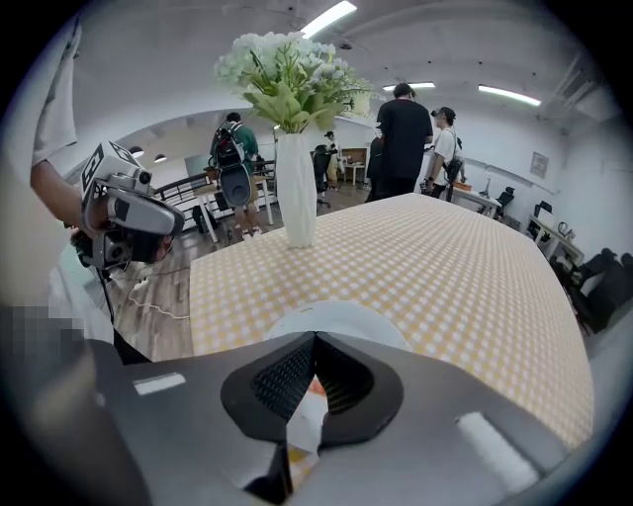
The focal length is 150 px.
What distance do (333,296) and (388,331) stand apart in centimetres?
8.2

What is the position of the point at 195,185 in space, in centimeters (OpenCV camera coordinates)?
(-231.8, -132.1, 222.1)

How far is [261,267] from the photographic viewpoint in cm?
26.3

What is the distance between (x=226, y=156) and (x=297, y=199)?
146.3 cm

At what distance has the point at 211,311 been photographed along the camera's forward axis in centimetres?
18.0

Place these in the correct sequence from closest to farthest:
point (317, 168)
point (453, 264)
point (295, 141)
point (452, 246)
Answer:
point (295, 141) < point (453, 264) < point (452, 246) < point (317, 168)

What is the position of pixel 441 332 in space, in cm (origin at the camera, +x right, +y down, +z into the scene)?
(15.2, 9.5, 13.9)

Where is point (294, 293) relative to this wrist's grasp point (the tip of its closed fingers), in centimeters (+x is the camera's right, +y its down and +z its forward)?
(-2.6, 0.2, 10.3)

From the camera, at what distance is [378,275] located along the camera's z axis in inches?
9.16

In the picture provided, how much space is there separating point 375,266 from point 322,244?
12.0cm

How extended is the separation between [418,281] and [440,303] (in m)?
0.051

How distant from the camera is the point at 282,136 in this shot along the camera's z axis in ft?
0.654

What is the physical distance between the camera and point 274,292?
212 millimetres

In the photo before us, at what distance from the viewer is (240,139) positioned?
1.090 metres

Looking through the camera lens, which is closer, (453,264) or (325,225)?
(453,264)

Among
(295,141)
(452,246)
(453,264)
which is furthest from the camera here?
(452,246)

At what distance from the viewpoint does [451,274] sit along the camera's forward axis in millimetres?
220

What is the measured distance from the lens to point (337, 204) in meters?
3.124

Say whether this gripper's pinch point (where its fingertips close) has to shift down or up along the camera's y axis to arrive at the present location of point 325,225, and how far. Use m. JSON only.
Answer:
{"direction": "up", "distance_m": 0.132}

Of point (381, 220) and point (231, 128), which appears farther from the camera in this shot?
point (231, 128)

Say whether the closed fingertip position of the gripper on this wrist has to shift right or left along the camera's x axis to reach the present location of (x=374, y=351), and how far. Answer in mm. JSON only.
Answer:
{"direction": "right", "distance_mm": 40}

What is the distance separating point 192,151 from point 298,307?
4.072 m

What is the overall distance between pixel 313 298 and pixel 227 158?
1.590m

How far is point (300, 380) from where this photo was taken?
84 millimetres

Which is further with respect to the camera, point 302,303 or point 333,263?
point 333,263

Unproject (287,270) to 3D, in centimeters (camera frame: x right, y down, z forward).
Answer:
(-5.2, 2.7, 25.2)

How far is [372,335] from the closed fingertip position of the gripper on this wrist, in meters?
0.086
